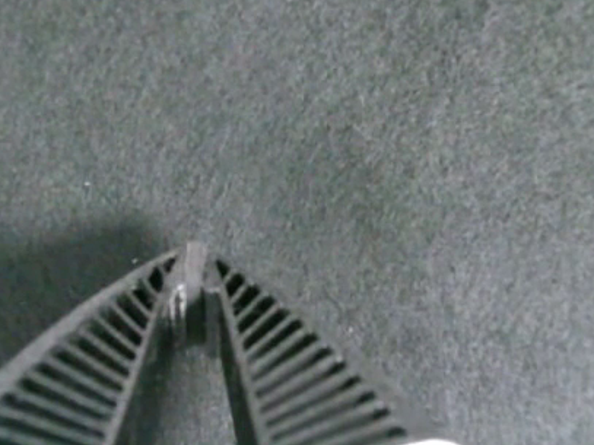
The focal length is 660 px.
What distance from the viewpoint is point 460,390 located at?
0.453 feet

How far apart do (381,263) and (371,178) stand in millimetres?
18

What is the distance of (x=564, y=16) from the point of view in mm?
140

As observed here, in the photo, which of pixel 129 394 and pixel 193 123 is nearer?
pixel 129 394

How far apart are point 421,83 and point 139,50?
0.201 ft

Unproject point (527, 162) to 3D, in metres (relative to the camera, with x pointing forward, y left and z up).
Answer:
(0.140, -0.047, 0.012)

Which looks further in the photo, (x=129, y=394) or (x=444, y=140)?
(x=444, y=140)

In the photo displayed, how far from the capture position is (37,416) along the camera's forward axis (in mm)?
86

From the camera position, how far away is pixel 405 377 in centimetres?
13.8

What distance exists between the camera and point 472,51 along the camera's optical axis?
0.462ft

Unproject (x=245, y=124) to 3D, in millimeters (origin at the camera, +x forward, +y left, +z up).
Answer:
(141, 11, 21)

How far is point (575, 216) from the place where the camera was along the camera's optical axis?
0.14m

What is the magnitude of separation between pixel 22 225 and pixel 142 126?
0.111 feet

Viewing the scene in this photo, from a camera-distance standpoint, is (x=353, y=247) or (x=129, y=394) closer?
(x=129, y=394)

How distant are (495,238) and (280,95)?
53mm

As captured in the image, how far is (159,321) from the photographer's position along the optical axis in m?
0.11

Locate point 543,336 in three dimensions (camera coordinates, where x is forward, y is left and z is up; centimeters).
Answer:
(13.8, -4.8, -2.2)

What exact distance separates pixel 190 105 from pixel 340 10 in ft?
0.13

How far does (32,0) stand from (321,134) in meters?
0.07

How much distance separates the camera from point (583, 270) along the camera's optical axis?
0.453 feet

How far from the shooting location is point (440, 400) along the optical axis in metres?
0.14
